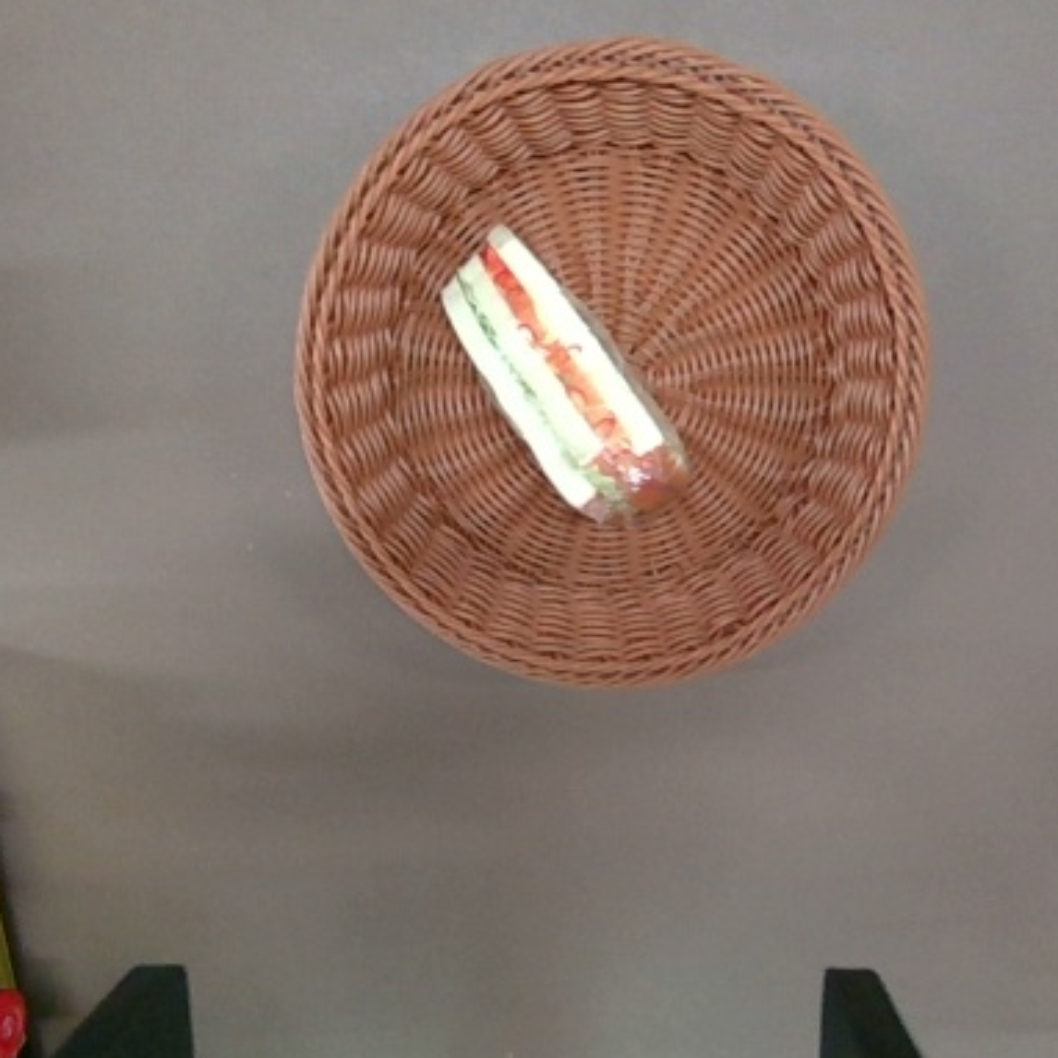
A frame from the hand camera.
Query: Would it be wrong to call the basket @ <810, 516> the larger one compared with the sandwich?
[a] no
[b] yes
Result: [a]
Query: If the basket @ <810, 516> were pushed directly toward the centre of the photo, which way would it move in the image, right or left?
[a] left
[b] right
Result: [a]
Query: Would the sandwich take up less room on the table than the basket @ <810, 516>?
[a] yes
[b] no
Result: [a]
